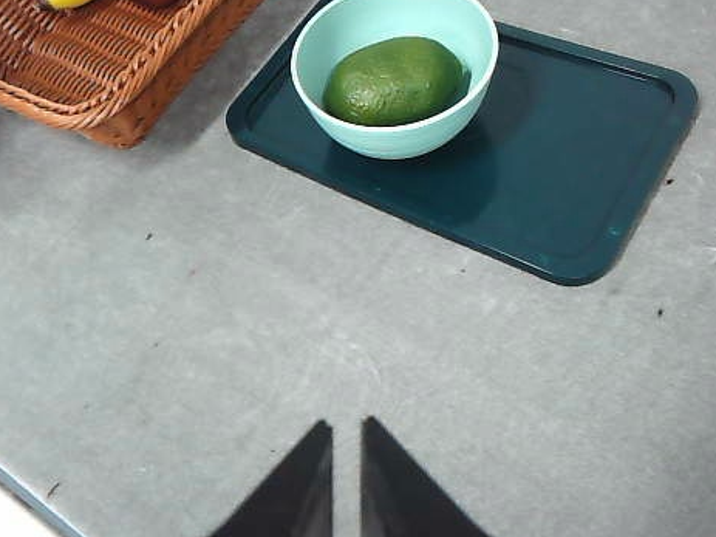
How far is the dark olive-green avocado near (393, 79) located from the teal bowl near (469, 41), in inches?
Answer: Somewhere around 2.2 inches.
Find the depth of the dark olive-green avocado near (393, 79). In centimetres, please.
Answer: Close to 40.0 centimetres.
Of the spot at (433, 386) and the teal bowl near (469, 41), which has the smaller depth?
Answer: The closer one is the spot at (433, 386).
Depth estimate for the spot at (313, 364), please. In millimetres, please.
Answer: Estimated at 378 millimetres.
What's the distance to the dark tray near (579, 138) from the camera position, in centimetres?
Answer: Roughly 42.4 centimetres.
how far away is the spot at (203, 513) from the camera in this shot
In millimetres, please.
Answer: Depth: 347 millimetres.
